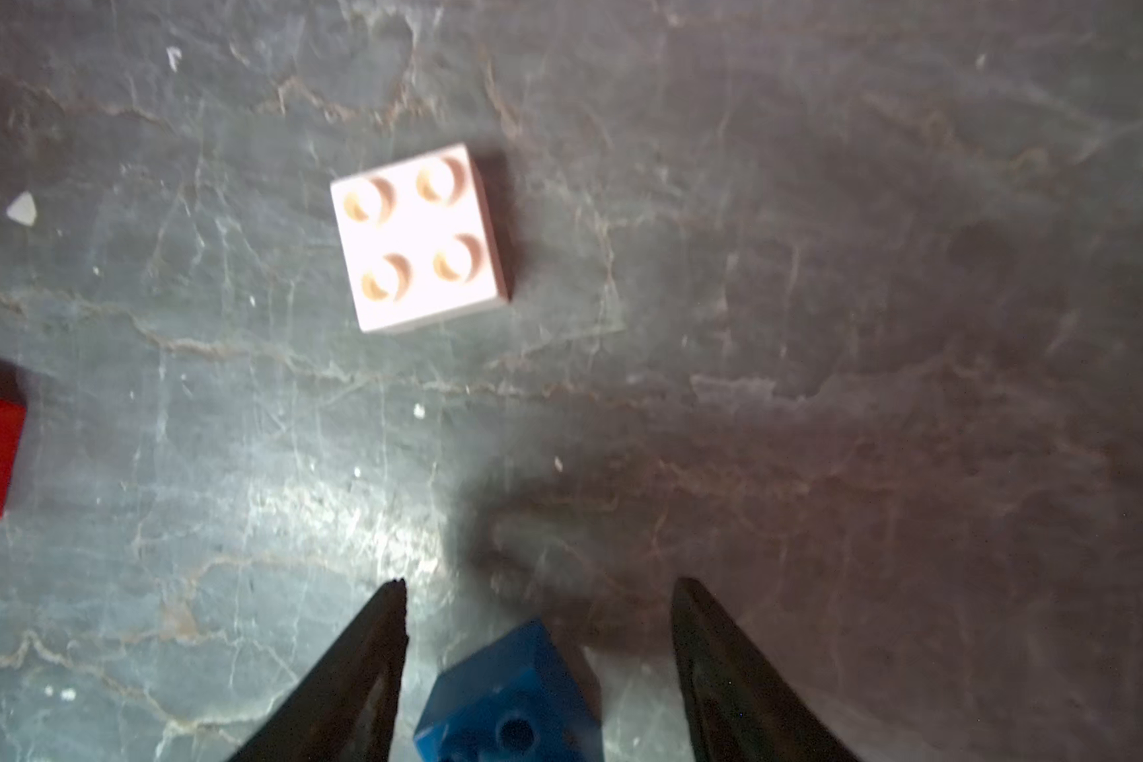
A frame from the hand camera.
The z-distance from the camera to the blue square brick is 9.7 centimetres.
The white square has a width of 3.4 centimetres.
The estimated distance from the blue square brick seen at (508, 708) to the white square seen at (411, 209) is 10.4 centimetres.
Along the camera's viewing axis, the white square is 9.9 centimetres out.
